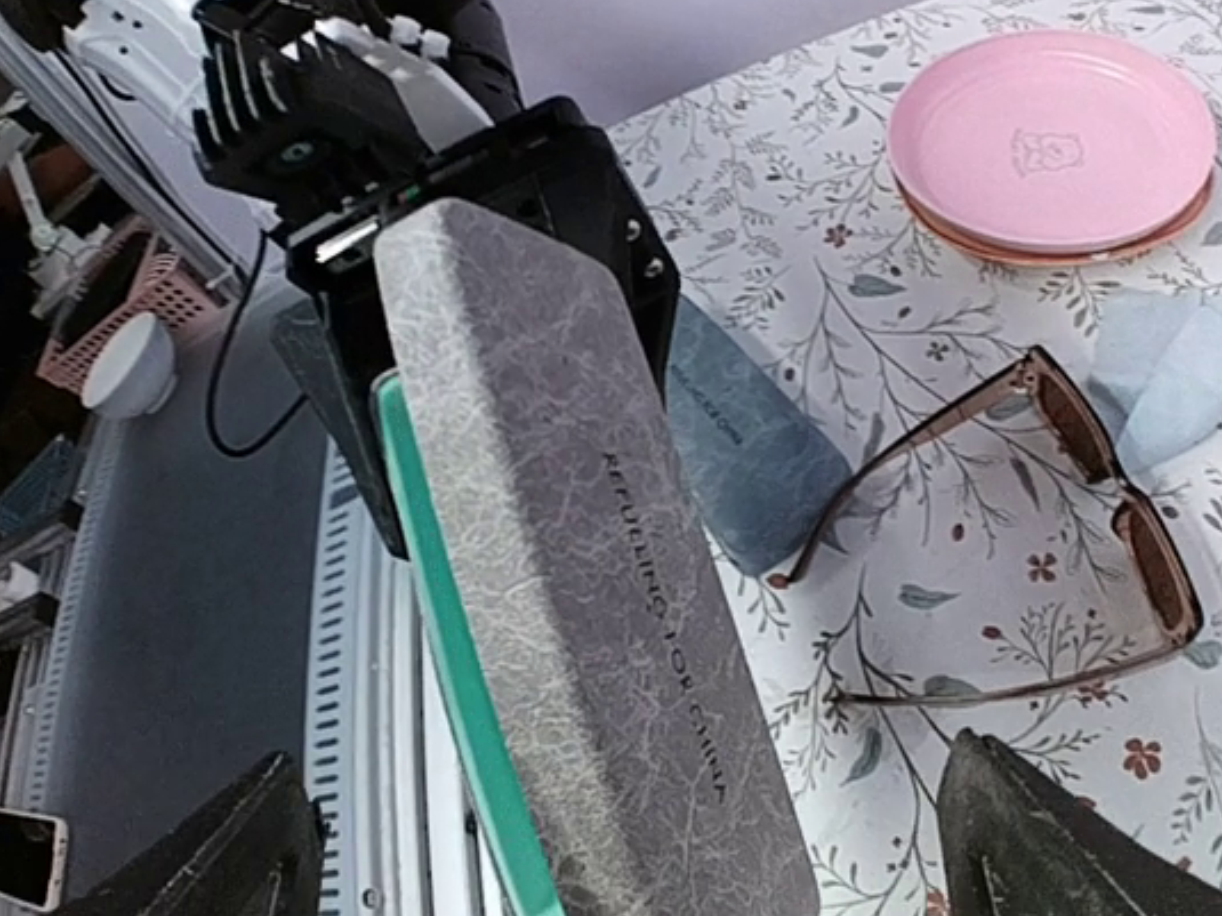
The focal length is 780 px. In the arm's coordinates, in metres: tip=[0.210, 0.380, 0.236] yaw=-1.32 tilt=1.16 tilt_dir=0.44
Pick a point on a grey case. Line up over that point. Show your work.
Grey case: at (620, 679)
Going straight down, the gripper lands at: (694, 819)
Offset right in the image: about -0.005 m
Offset up in the image: about 0.021 m
Image right, in the arm's axes = (cos(yaw), sin(yaw)) = (cos(-1.32), sin(-1.32)) = (0.248, -0.969)
Image up, in the arm's axes = (-sin(yaw), cos(yaw)) = (0.969, 0.248)
Move = offset right * image right + offset up * image up = -0.005 * (0.248, -0.969) + 0.021 * (0.969, 0.248) = (0.019, 0.010) m
New position = tip + move = (0.210, 0.380) + (0.019, 0.010) = (0.229, 0.390) m
Length of the move = sqrt(0.019^2 + 0.010^2) = 0.021 m
Lined up before moving (within 0.02 m)? 0.021 >= 0.02, so no
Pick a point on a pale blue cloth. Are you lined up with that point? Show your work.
Pale blue cloth: at (1177, 359)
Going straight down, the gripper lands at: (694, 819)
Offset right in the image: about 0.189 m
Offset up in the image: about 0.178 m
Image right, in the arm's axes = (cos(yaw), sin(yaw)) = (cos(-1.32), sin(-1.32)) = (0.248, -0.969)
Image up, in the arm's axes = (-sin(yaw), cos(yaw)) = (0.969, 0.248)
Move = offset right * image right + offset up * image up = 0.189 * (0.248, -0.969) + 0.178 * (0.969, 0.248) = (0.219, -0.139) m
New position = tip + move = (0.210, 0.380) + (0.219, -0.139) = (0.429, 0.241) m
Length of the move = sqrt(0.219^2 + (-0.139)^2) = 0.259 m
Lined up (within 0.02 m)? 0.259 >= 0.02, so no
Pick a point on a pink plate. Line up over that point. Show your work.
Pink plate: at (1056, 142)
Going straight down, the gripper lands at: (694, 819)
Offset right in the image: about 0.197 m
Offset up in the image: about 0.344 m
Image right, in the arm's axes = (cos(yaw), sin(yaw)) = (cos(-1.32), sin(-1.32)) = (0.248, -0.969)
Image up, in the arm's axes = (-sin(yaw), cos(yaw)) = (0.969, 0.248)
Move = offset right * image right + offset up * image up = 0.197 * (0.248, -0.969) + 0.344 * (0.969, 0.248) = (0.382, -0.106) m
New position = tip + move = (0.210, 0.380) + (0.382, -0.106) = (0.592, 0.274) m
Length of the move = sqrt(0.382^2 + (-0.106)^2) = 0.396 m
Lined up before moving (within 0.02 m)? 0.396 >= 0.02, so no
